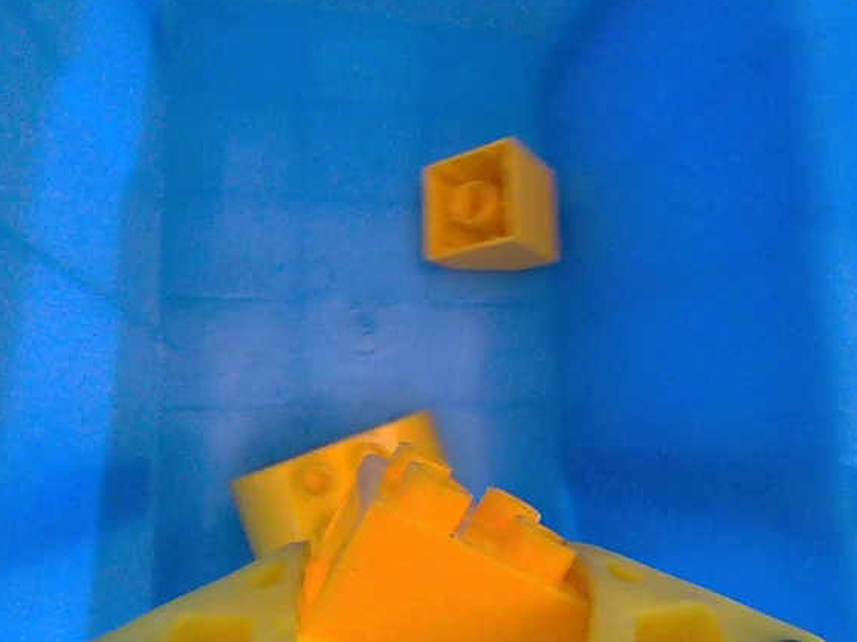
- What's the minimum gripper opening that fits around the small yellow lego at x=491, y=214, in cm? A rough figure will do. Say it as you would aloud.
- Four centimetres.
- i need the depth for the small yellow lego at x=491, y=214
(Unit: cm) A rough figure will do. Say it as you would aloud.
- Eighteen centimetres.
